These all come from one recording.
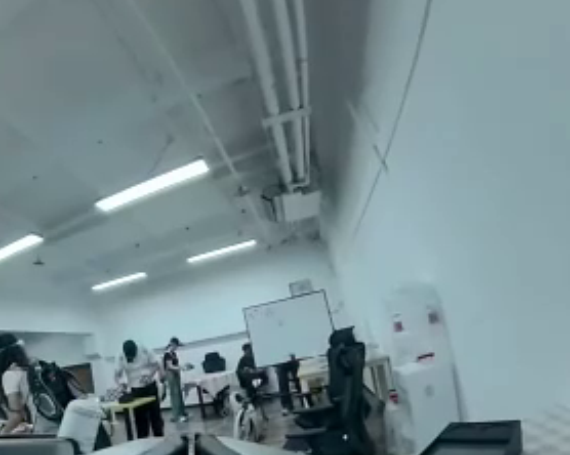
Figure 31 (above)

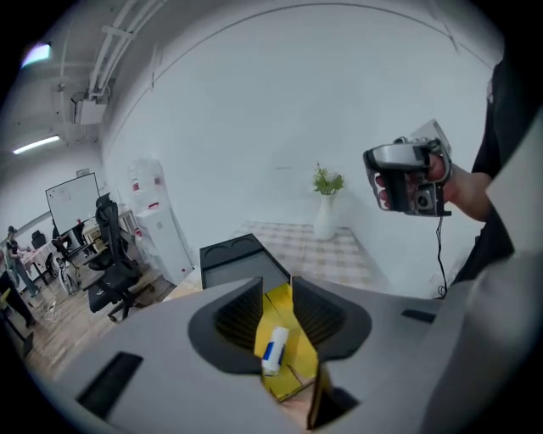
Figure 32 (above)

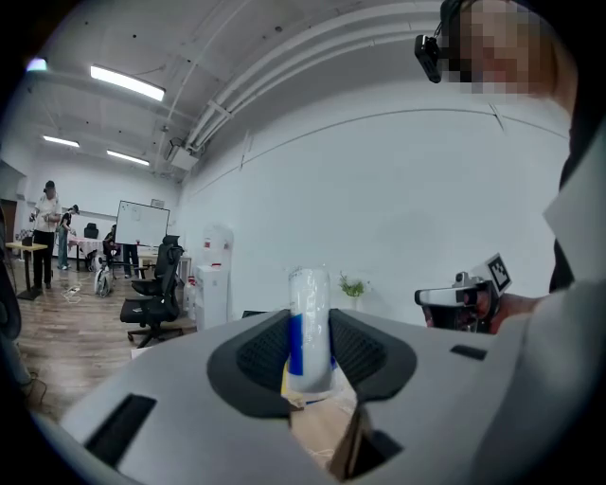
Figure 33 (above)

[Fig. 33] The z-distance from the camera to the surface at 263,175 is 1.34 meters.
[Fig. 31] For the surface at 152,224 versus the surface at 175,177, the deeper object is the surface at 152,224.
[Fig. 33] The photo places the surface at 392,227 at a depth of 0.71 meters.
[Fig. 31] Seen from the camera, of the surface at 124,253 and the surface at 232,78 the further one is the surface at 124,253.
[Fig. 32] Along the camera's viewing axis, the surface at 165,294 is 1.02 meters out.
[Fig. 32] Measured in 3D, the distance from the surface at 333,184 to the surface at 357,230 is 0.37 meters.
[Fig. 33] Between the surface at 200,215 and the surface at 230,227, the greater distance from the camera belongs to the surface at 200,215.
